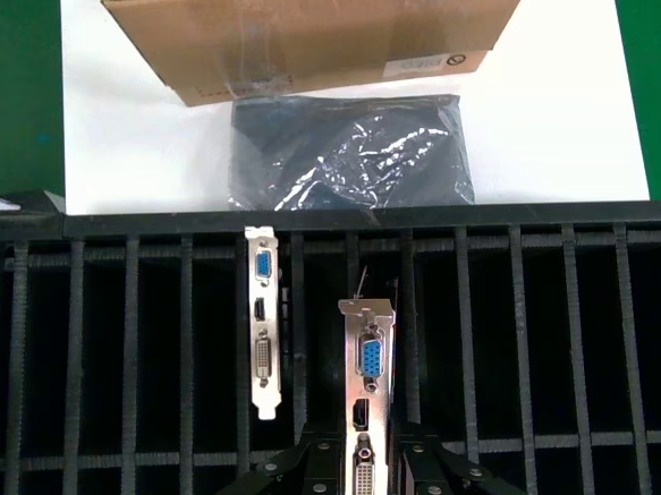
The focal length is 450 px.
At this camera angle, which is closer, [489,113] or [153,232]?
[153,232]

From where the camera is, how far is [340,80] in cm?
43.8

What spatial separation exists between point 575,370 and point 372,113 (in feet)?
0.871

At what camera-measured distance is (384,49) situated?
39.3cm

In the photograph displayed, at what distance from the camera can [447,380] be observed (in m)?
0.322

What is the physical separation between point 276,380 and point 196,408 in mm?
68

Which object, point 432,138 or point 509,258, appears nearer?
point 509,258

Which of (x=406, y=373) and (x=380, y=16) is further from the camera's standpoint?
(x=380, y=16)

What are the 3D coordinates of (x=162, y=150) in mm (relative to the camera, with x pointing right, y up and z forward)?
(-168, 98, 449)

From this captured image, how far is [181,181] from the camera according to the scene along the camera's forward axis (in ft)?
1.462

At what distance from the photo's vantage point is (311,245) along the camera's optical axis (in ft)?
1.040

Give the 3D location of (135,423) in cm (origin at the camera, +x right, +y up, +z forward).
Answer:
(-13.1, -11.9, 30.0)

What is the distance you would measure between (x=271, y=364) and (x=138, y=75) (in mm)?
343

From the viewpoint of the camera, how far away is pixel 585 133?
0.453 m

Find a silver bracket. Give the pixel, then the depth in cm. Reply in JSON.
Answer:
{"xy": [263, 318], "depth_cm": 29.1}

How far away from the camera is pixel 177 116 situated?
1.488 ft

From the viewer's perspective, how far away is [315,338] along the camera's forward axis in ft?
1.064

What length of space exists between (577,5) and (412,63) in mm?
212
